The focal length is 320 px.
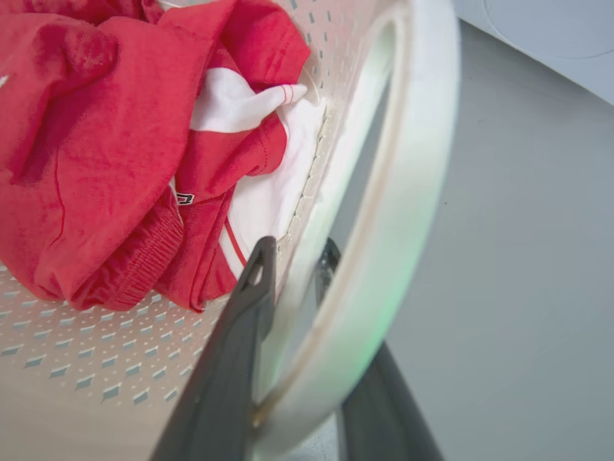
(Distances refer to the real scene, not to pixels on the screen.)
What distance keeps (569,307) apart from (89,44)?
1.601 feet

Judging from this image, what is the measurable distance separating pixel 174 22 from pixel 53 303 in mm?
194

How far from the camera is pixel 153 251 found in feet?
0.65

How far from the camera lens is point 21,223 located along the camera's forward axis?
0.18m

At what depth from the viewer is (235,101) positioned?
19.9 cm

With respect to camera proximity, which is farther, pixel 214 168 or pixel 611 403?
pixel 611 403

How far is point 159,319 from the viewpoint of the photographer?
0.21 m

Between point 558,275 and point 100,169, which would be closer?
point 100,169

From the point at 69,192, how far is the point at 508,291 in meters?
0.41

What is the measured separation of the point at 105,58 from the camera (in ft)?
0.59

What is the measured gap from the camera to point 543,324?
0.35 m

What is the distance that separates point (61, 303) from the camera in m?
0.19

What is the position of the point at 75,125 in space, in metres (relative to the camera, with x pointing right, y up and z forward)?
(-0.141, 0.064, 0.181)

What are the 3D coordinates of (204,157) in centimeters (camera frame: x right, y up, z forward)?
(-6.7, 4.8, 20.2)

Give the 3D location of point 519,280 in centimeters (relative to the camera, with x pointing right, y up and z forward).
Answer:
(22.7, -5.3, 34.7)

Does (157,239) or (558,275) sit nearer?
(157,239)

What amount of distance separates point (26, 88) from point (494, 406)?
481mm

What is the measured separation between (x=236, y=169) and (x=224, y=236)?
0.05 meters

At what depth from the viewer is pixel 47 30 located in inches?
6.37

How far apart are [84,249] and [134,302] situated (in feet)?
0.15

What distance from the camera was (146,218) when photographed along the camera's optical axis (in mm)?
192
